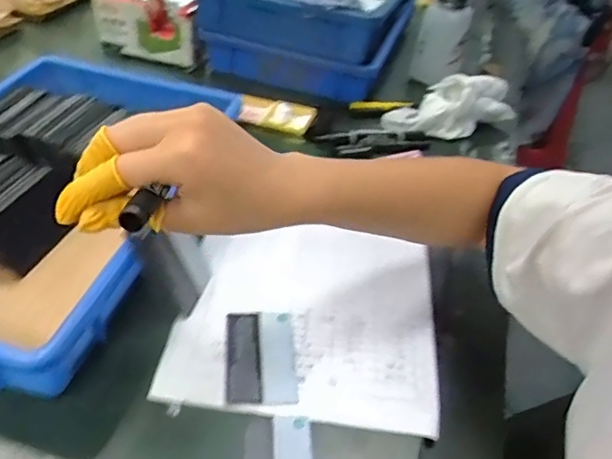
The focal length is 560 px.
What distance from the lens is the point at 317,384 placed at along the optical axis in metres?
0.419

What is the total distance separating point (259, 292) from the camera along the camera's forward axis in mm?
544

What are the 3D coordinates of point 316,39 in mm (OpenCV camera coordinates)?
(13, -222, 658)

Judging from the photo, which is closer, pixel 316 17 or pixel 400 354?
pixel 400 354

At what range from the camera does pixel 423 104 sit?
2.199 feet

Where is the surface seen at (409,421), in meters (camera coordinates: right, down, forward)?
(0.074, 0.137, 0.402)

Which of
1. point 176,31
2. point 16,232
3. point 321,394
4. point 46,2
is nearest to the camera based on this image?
point 321,394

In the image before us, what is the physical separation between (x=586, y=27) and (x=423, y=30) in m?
1.088

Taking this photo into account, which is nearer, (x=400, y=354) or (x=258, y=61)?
(x=400, y=354)

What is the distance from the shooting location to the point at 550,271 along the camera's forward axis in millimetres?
343

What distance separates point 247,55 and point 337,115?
0.138 meters

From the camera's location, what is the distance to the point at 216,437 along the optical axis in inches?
15.16

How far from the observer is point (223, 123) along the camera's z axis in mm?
336

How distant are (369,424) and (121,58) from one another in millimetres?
596

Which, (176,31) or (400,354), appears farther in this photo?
(176,31)

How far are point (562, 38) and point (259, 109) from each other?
1.231 meters

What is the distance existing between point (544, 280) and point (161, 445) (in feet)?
0.887

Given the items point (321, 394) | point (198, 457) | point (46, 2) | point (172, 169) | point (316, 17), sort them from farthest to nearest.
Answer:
point (46, 2) → point (316, 17) → point (321, 394) → point (198, 457) → point (172, 169)

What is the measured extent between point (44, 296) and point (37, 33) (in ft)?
1.721

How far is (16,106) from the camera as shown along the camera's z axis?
56.0 cm

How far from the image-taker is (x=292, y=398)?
0.410 meters

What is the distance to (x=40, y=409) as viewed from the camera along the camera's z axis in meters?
0.383

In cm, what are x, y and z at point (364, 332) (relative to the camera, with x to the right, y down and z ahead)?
(4.7, 8.4, 45.7)
